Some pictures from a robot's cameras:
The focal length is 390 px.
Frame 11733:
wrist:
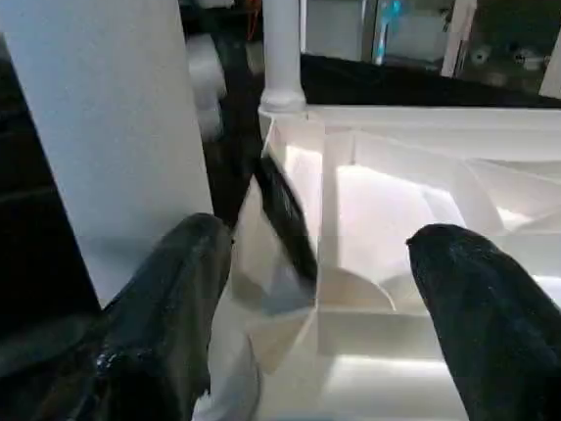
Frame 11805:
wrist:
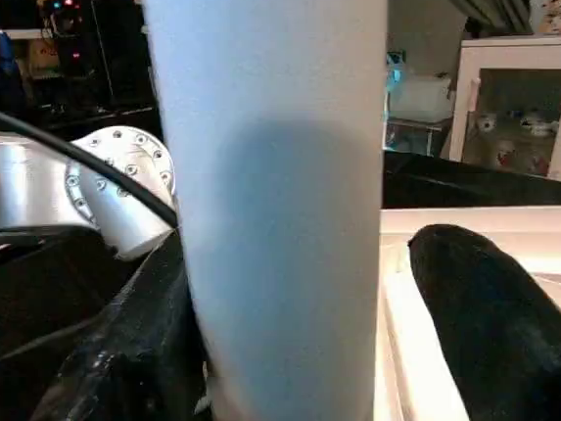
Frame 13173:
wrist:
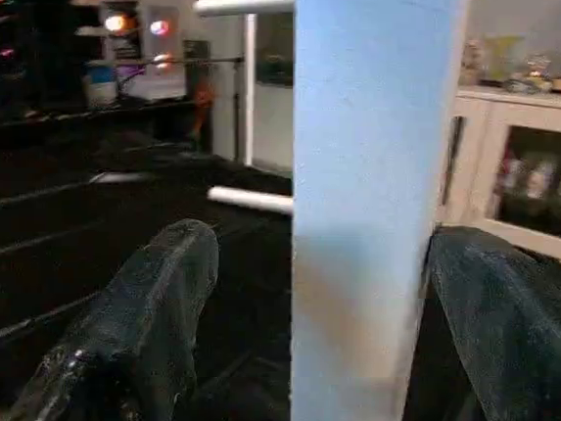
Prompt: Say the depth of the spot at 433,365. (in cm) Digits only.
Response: 39.9

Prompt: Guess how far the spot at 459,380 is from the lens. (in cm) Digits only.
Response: 38.1

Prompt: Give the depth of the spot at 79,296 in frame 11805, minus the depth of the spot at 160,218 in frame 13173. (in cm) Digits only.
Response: -28.8

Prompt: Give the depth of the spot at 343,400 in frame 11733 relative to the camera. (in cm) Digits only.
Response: 19.2

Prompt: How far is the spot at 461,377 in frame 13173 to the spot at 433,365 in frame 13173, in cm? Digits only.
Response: 2.9

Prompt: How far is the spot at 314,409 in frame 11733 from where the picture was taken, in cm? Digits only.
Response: 18.9

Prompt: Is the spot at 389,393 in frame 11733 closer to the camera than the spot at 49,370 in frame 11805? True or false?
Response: true

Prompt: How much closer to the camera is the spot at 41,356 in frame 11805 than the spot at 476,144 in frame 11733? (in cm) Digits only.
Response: 8.6

